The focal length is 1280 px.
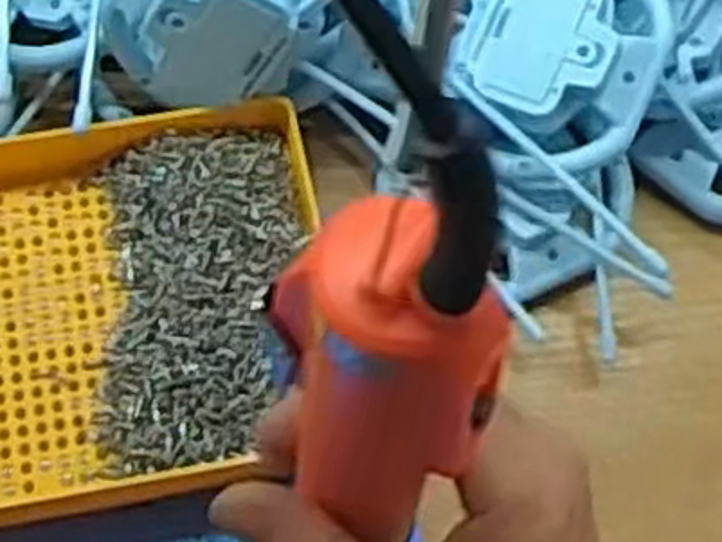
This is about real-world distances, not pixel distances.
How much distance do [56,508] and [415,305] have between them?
0.279 meters

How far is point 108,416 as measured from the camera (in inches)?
19.14

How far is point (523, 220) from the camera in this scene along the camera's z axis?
0.526 meters

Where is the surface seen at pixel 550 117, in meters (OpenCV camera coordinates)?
(0.073, -0.061, 0.506)

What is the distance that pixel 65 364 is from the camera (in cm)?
49.4

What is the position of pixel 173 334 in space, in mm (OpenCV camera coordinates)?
(-72, 24, 489)

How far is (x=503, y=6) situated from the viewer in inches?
19.91

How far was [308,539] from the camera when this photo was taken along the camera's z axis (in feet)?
1.052

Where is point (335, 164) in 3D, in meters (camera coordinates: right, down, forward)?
(-0.012, -0.048, 0.575)

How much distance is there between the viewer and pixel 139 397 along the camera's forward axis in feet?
1.589

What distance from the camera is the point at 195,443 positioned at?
478 millimetres

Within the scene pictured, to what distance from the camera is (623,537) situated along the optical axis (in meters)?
0.509

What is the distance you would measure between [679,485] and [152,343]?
211mm

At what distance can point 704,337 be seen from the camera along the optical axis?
0.549 metres
